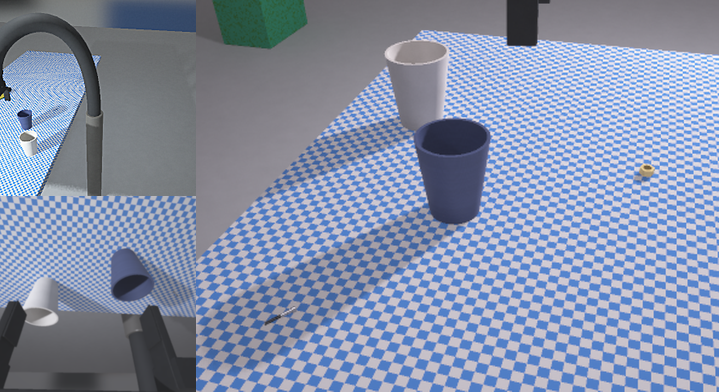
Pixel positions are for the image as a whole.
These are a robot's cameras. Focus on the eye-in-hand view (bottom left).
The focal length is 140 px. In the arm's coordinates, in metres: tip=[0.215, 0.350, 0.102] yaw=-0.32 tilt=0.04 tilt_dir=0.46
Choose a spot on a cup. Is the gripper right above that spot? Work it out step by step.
Cup: pixel (130, 283)
Where the gripper would land: (84, 229)
Offset right in the image ≈ 0.088 m
Offset up in the image ≈ -0.077 m
Image right, in the arm's axes = (cos(yaw), sin(yaw)) = (cos(-0.32), sin(-0.32)) = (0.949, -0.315)
Image up, in the arm's axes = (-sin(yaw), cos(yaw)) = (0.315, 0.949)
Move = offset right · image right + offset up · image up = 0.088 · (0.949, -0.315) + (-0.077) · (0.315, 0.949) = (0.059, -0.101) m
Goal = tip + move = (0.215, 0.350) + (0.059, -0.101) = (0.274, 0.249) m
Length of the move = √(0.059² + (-0.101)²) = 0.117 m
Lined up (within 0.02 m)? 0.117 ≥ 0.02, so no
